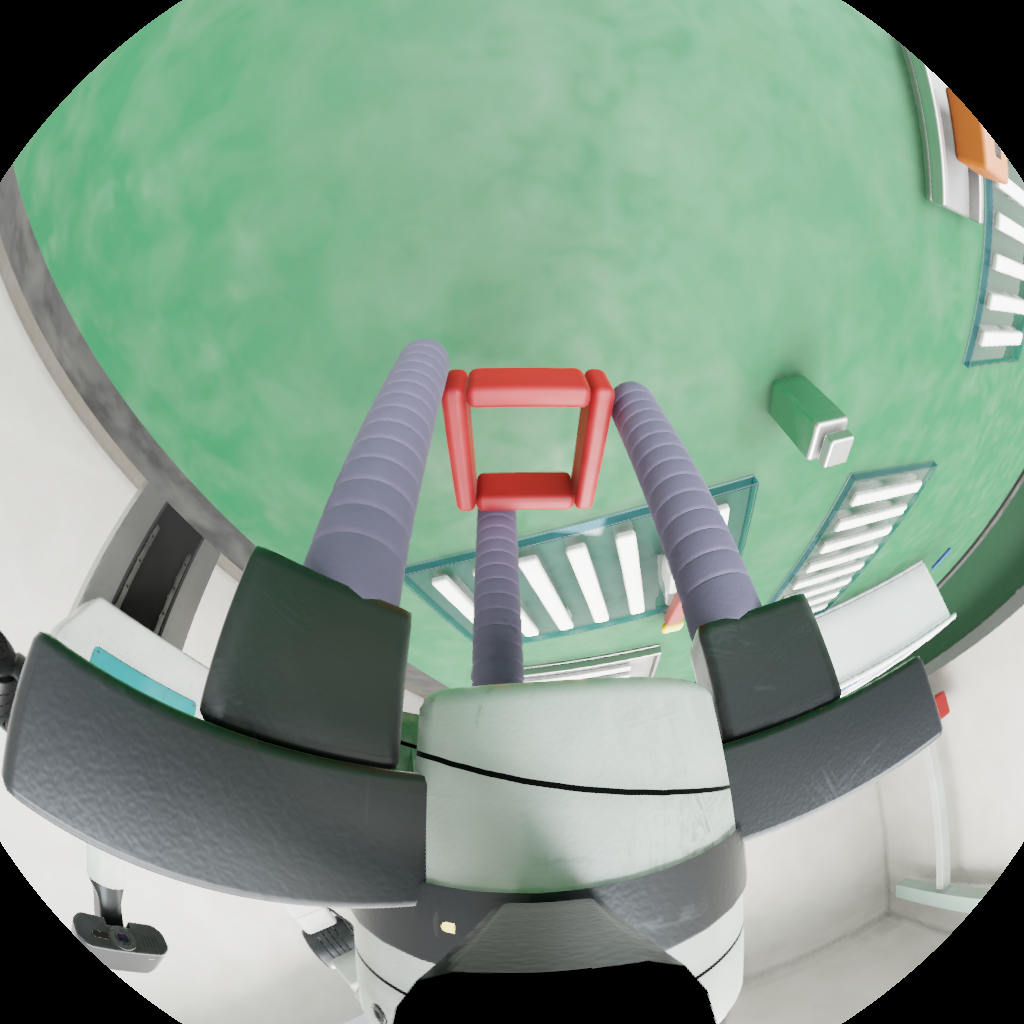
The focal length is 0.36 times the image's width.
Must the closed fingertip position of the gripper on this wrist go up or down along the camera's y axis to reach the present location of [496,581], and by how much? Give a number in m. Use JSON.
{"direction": "down", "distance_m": 0.059}

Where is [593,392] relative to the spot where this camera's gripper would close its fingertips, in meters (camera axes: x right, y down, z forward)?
(0.024, -0.003, -0.026)

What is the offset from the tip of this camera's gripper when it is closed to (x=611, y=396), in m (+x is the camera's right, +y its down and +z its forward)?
(0.029, -0.001, -0.027)

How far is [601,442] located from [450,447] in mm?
52

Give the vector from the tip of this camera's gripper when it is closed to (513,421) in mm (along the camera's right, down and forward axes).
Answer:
(-1, -16, 67)

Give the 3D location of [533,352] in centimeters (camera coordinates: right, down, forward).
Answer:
(1.1, -8.0, 17.3)

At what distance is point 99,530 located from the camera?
0.896 m

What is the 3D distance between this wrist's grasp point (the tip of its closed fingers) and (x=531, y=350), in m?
0.058

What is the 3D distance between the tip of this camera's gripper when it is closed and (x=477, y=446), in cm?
8.3

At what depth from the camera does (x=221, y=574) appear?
1.614 m

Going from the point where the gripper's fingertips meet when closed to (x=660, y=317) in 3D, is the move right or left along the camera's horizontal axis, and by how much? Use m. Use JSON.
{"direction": "right", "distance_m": 0.072}

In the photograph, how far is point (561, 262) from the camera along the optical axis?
0.138 meters

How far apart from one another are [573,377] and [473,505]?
0.208 feet

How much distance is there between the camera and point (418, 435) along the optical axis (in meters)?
0.074

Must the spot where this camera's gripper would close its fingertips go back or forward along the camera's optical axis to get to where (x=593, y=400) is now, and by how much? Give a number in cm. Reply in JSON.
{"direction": "back", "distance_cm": 2.5}

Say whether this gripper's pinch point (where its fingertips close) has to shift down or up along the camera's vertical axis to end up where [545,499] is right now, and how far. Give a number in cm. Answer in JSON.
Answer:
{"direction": "down", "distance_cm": 3.0}

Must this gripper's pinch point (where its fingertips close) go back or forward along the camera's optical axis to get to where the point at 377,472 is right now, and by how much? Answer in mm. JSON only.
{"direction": "back", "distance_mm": 76}

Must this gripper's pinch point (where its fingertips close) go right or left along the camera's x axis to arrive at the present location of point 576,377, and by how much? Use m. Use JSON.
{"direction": "right", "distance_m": 0.019}

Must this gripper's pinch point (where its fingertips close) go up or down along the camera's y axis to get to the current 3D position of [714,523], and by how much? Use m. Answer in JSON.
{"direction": "down", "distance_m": 0.038}

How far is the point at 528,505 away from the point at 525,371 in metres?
0.053
